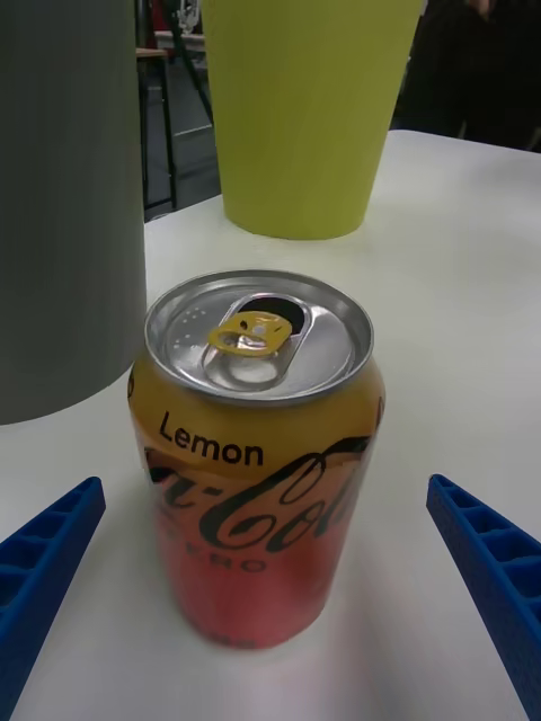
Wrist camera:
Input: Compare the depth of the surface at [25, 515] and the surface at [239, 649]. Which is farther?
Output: The surface at [25, 515].
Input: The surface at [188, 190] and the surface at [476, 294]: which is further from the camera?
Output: The surface at [188, 190].
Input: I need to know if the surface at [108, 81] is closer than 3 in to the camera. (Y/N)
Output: N.
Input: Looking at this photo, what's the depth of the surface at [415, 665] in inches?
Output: Roughly 6.4 in.
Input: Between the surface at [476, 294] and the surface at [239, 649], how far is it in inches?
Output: Roughly 13.0 in.
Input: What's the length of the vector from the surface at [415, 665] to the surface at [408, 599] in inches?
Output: Roughly 0.9 in.
